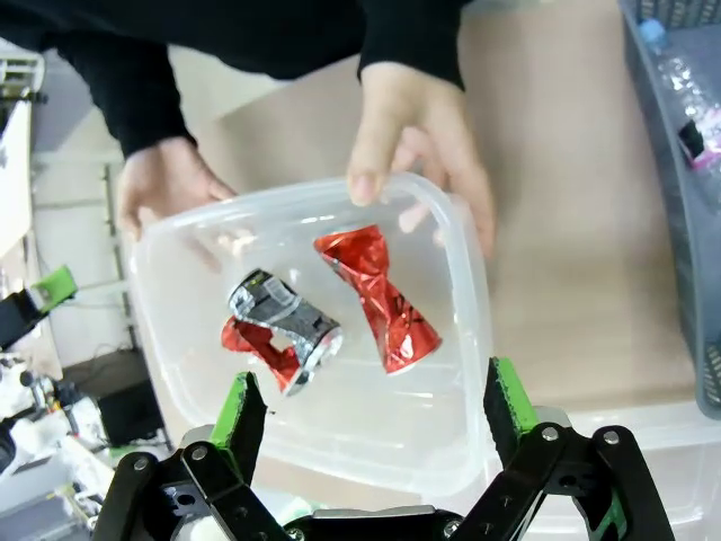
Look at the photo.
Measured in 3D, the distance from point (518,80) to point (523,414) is 33.3 cm.
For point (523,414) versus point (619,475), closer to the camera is point (619,475).
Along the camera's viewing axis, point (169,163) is 37.8 cm out.
